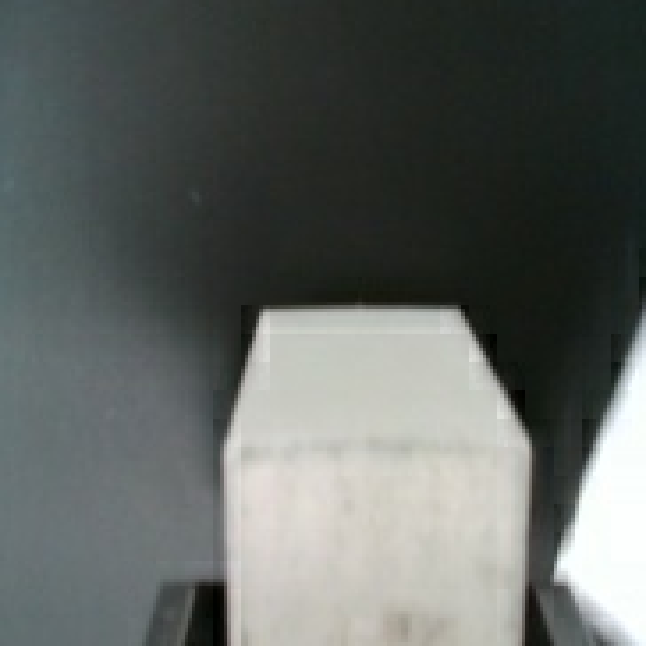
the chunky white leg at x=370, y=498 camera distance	5.6 cm
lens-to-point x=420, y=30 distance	8.2 cm
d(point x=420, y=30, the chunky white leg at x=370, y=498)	4.4 cm
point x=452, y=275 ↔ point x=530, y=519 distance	2.9 cm
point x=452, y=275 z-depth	8.9 cm
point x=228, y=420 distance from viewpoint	9.7 cm
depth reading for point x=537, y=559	9.8 cm
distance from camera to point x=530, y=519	9.7 cm
